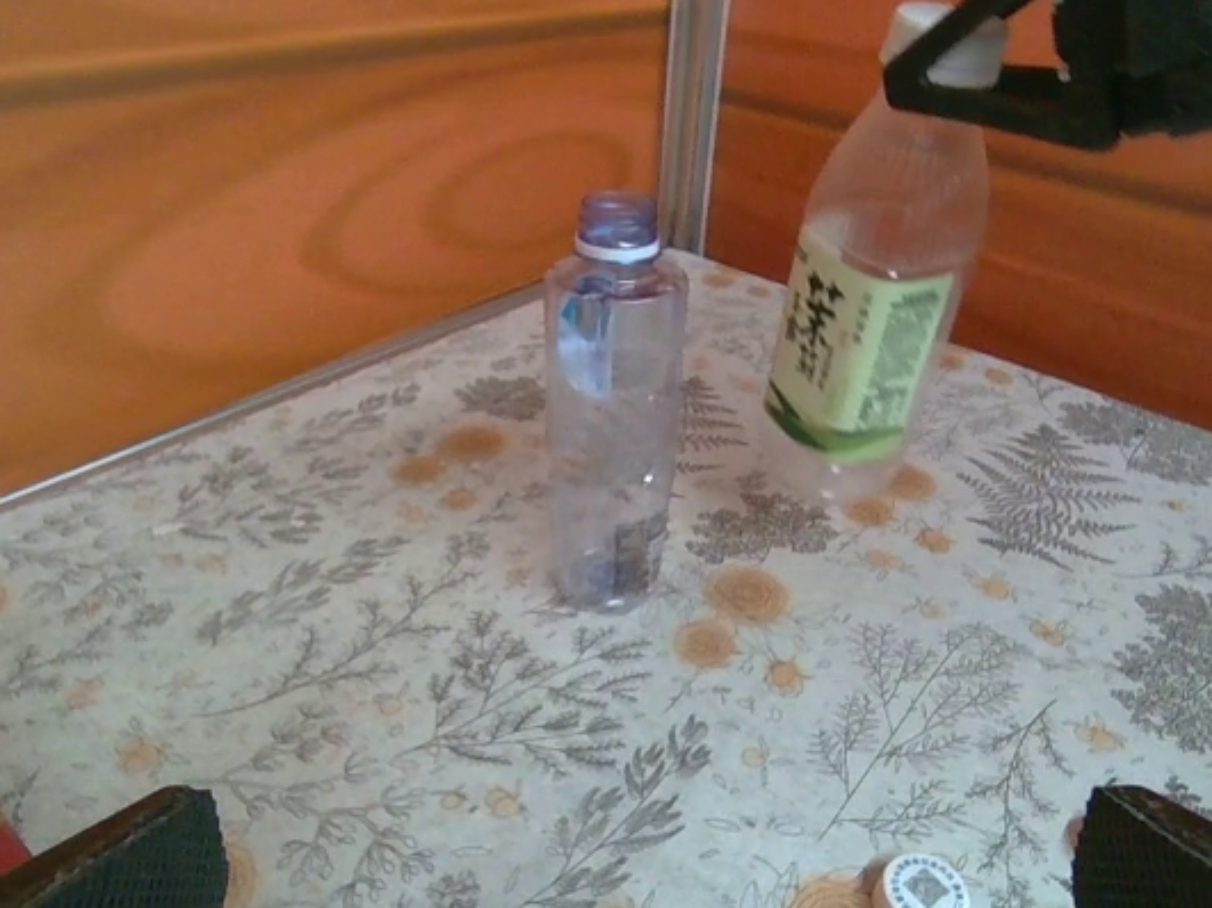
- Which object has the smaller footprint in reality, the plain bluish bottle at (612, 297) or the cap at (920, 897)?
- The cap.
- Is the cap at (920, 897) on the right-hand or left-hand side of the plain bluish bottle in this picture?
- Right.
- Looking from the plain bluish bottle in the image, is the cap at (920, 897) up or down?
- Down.
